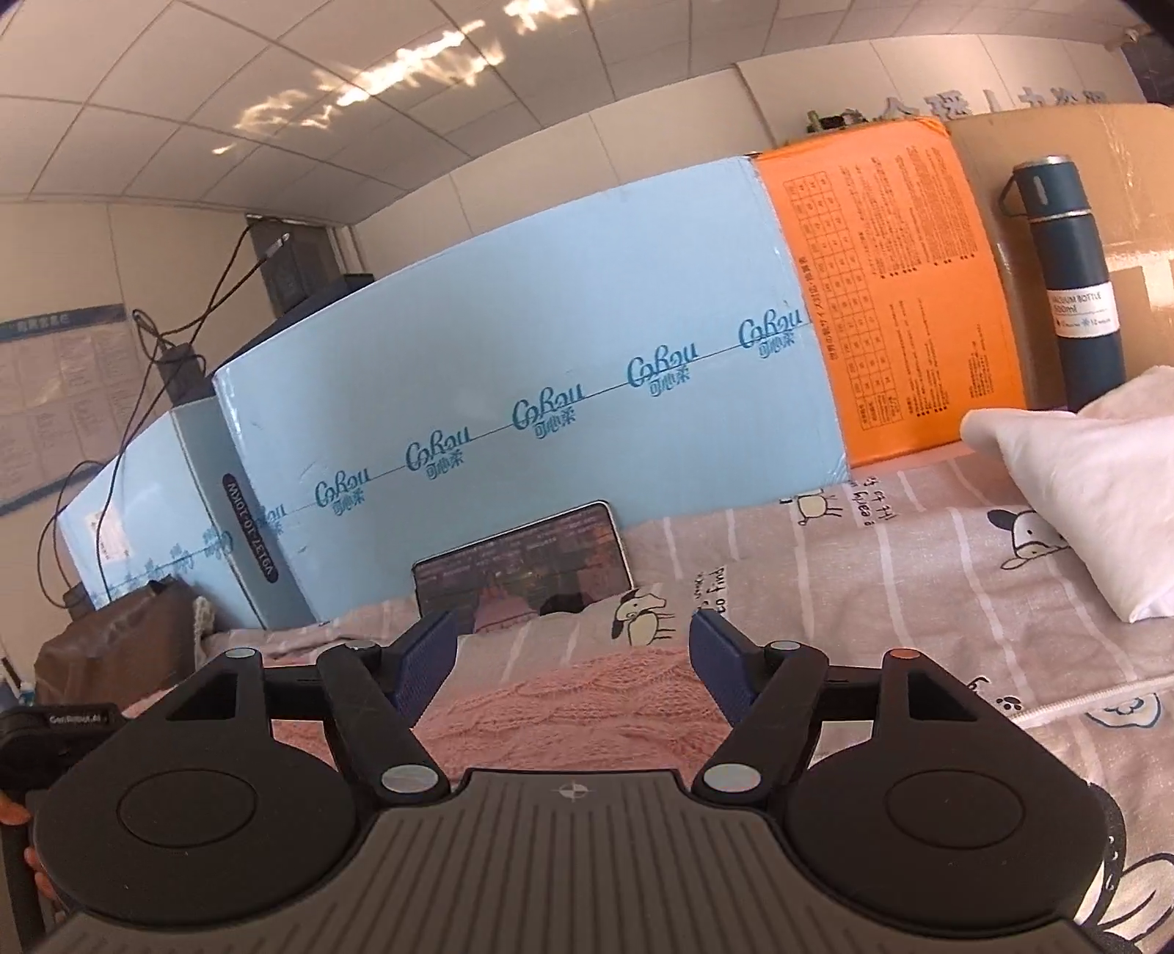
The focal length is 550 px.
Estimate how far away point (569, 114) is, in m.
3.442
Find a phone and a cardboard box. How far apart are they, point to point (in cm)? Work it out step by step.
Phone: pixel (564, 561), depth ~ 39.2 cm
Cardboard box: pixel (882, 227), depth ~ 36.9 cm
Difference in the image plane ~ 38.3 cm
Depth difference = 39.2 - 36.9 = 2.3 cm
Total distance = sqrt(difference in the image plane**2 + depth difference**2) = sqrt(38.3**2 + 2.3**2) = 38.4 cm
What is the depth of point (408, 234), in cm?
399.0
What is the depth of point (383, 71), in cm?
208.0
